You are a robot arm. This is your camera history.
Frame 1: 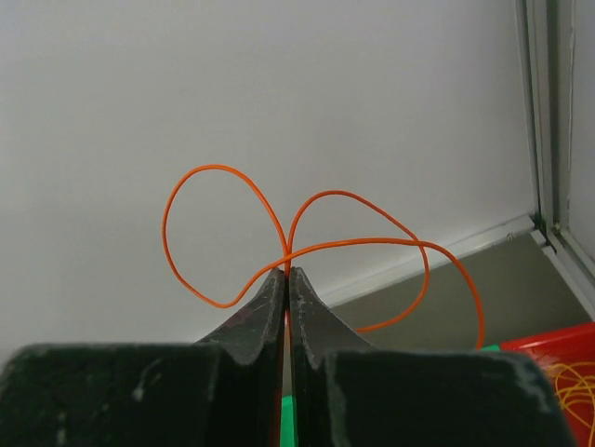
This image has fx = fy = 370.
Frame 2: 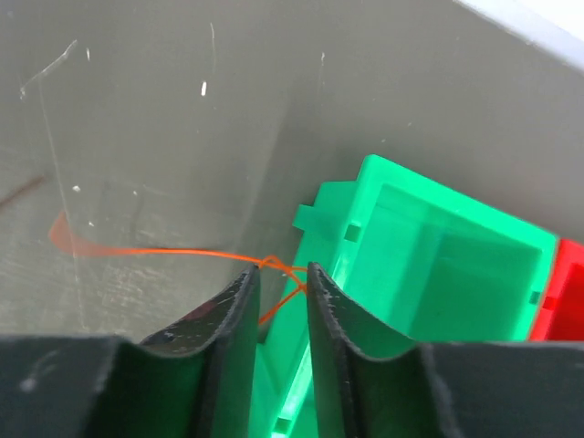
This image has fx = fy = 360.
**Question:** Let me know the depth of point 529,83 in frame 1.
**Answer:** Approximately 367 millimetres.

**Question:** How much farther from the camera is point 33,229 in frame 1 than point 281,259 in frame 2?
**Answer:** 230 millimetres.

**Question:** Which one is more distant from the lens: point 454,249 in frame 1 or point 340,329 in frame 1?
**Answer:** Point 454,249 in frame 1.

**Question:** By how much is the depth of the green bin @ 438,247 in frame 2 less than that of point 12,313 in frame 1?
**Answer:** 337 millimetres.

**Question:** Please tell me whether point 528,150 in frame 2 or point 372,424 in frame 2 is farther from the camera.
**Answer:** Point 528,150 in frame 2.

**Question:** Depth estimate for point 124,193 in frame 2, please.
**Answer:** Approximately 201 millimetres.

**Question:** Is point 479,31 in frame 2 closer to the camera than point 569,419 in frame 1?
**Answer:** Yes.

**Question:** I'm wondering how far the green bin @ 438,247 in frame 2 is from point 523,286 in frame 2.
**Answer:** Approximately 71 millimetres.

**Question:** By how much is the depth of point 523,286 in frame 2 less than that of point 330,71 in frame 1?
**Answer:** 162 millimetres.

